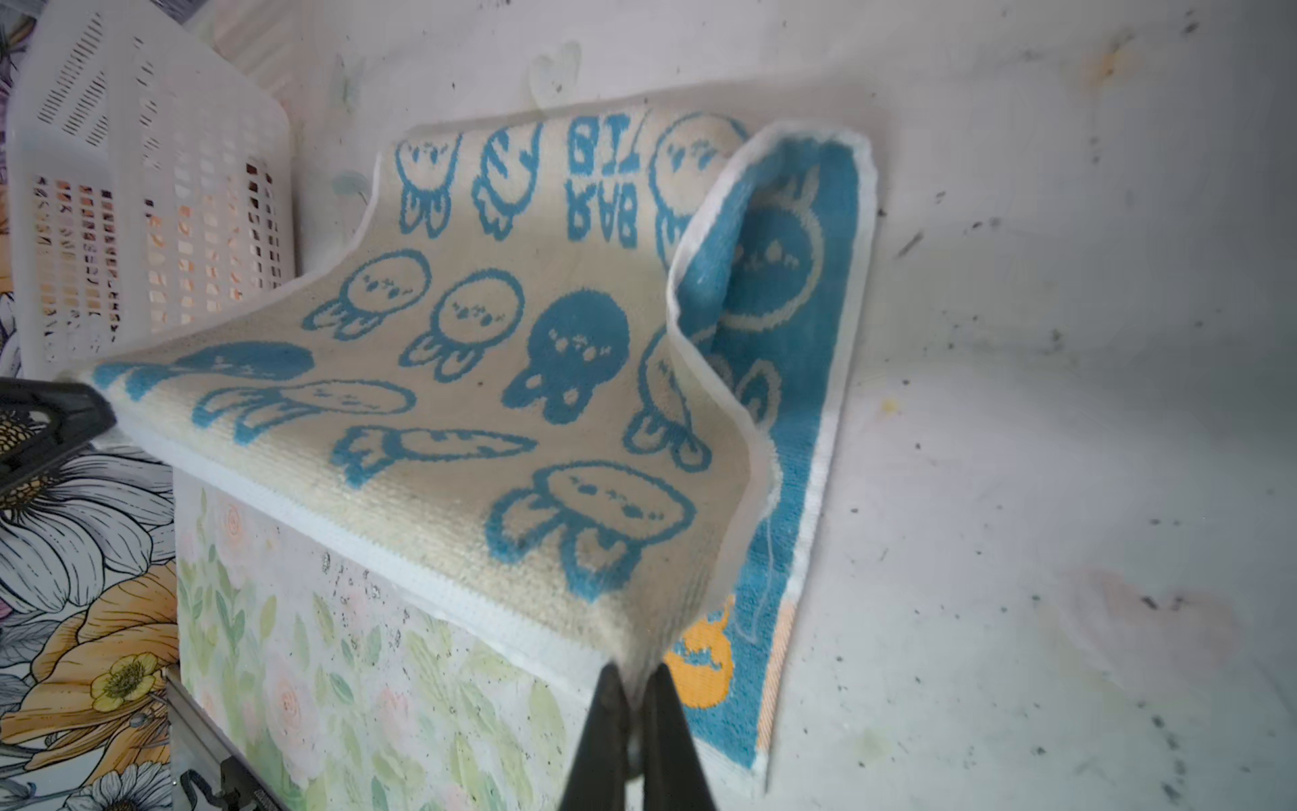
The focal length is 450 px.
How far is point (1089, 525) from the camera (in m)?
0.13
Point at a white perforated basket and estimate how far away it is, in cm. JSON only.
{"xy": [150, 207], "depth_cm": 26.5}
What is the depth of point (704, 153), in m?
0.16
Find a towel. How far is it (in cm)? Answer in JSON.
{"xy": [533, 409], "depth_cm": 17.2}
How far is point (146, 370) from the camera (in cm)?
17.4
